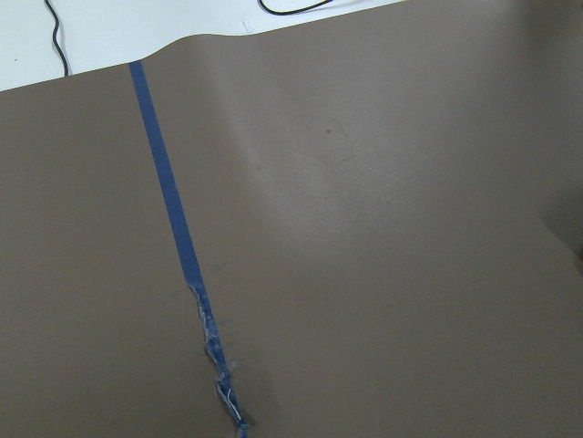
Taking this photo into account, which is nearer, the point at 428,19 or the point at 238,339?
the point at 238,339

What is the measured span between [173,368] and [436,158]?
22.4 cm

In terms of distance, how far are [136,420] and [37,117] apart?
0.230 m

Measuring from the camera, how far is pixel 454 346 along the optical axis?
0.801 ft

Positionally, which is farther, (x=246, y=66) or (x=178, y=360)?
(x=246, y=66)

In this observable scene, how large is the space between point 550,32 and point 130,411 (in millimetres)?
439

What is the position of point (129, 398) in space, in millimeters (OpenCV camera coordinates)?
(-87, 95, 228)

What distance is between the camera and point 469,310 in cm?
25.4

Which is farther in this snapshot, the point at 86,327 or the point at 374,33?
the point at 374,33

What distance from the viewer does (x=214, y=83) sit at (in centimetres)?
33.2

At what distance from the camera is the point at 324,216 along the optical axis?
0.923 ft

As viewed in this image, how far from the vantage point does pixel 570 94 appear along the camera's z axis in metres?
0.339

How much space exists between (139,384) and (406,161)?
224mm

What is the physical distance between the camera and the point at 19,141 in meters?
0.304

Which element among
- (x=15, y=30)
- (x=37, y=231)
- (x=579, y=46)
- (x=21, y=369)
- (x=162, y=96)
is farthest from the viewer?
(x=15, y=30)

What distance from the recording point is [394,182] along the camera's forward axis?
0.296 metres

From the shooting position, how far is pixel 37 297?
25.2cm

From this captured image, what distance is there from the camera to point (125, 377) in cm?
23.2

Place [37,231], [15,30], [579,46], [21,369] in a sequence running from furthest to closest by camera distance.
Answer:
1. [15,30]
2. [579,46]
3. [37,231]
4. [21,369]

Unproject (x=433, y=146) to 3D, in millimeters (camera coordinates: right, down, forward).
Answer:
(104, -55, 311)

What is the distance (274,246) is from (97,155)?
0.474ft

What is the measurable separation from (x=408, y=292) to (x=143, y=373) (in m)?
0.160

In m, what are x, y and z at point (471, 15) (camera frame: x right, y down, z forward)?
(0.162, -0.185, 0.381)
